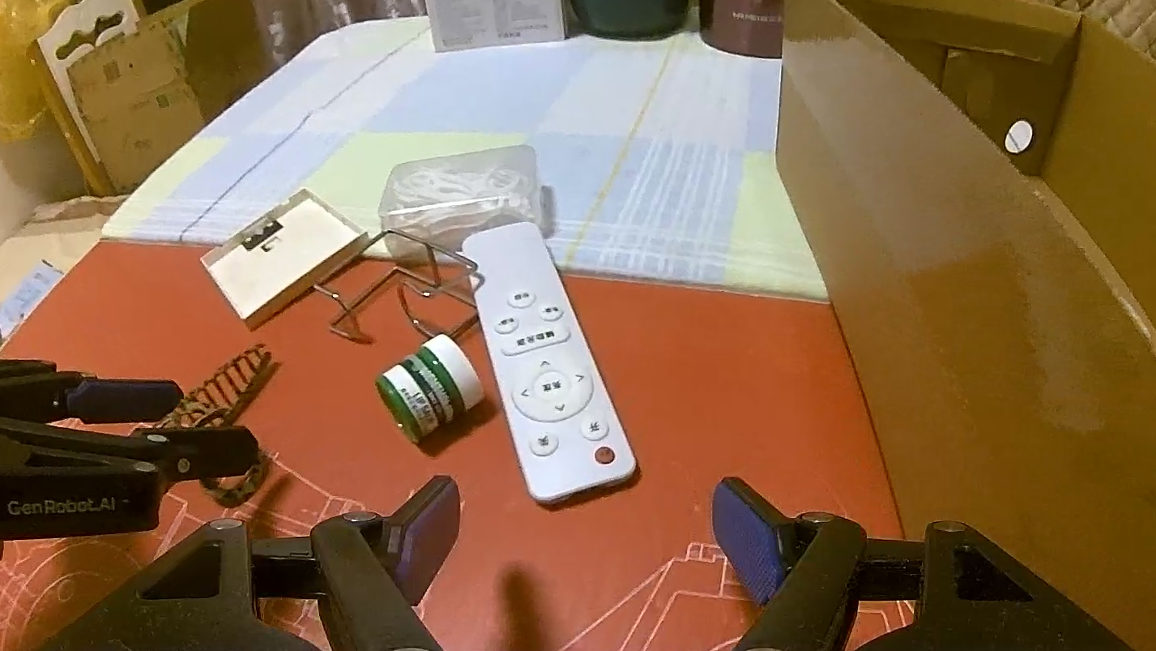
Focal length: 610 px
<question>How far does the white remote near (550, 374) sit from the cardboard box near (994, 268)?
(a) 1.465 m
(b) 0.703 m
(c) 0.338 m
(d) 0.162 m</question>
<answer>(d)</answer>
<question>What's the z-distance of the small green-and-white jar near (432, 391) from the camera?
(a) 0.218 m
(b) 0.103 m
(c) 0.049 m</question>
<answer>(a)</answer>
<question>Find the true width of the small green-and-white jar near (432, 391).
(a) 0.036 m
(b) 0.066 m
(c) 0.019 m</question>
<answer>(a)</answer>
